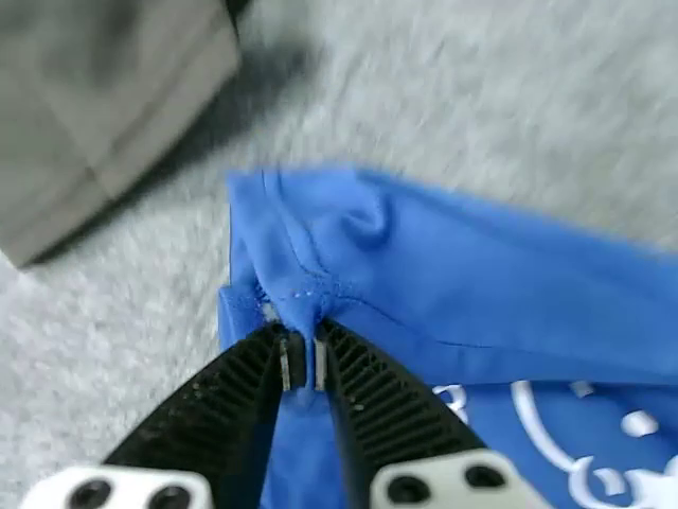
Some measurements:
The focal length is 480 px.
distant one of the surface at <245, 83>, the surface at <135, 27>: The surface at <245, 83>.
the surface at <507, 118> depth (from camera): 18.3 centimetres.
3D dist the surface at <314, 37> to the surface at <135, 27>: 6.8 centimetres.
dist the surface at <25, 163> to the surface at <81, 214>: 2.4 centimetres.
the surface at <245, 83> to the surface at <507, 118> dist: 10.0 centimetres.
